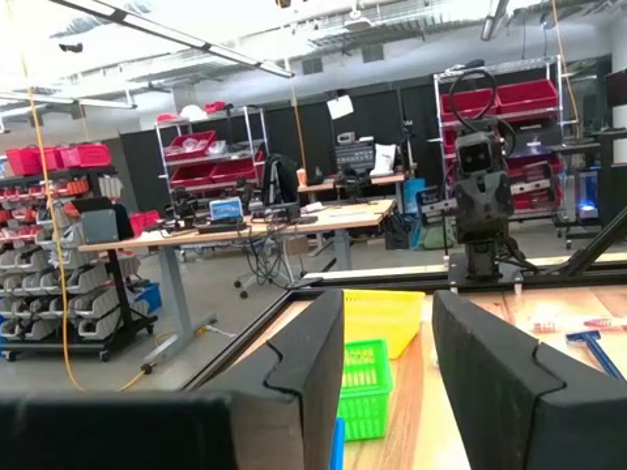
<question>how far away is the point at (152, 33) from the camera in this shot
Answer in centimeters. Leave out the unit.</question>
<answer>398.3</answer>
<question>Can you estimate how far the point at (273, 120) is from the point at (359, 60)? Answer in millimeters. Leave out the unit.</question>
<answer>1223</answer>
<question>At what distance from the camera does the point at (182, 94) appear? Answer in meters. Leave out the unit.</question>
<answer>5.354</answer>
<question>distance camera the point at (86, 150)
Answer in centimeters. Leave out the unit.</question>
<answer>284.6</answer>
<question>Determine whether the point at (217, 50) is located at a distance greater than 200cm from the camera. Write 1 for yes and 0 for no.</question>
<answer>1</answer>
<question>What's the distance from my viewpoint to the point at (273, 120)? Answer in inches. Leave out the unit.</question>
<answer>184.8</answer>
